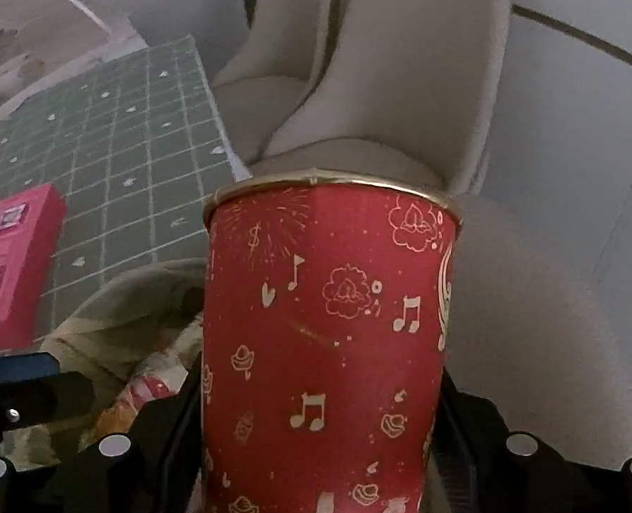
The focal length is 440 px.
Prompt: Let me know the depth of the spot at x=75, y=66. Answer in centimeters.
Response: 73.5 cm

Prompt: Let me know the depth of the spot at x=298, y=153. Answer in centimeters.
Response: 97.8 cm

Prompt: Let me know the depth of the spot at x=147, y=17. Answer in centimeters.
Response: 184.2 cm

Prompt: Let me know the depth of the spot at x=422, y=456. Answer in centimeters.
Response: 8.7 cm

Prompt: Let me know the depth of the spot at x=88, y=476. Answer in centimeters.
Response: 6.3 cm

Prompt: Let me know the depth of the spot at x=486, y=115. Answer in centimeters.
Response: 66.5 cm

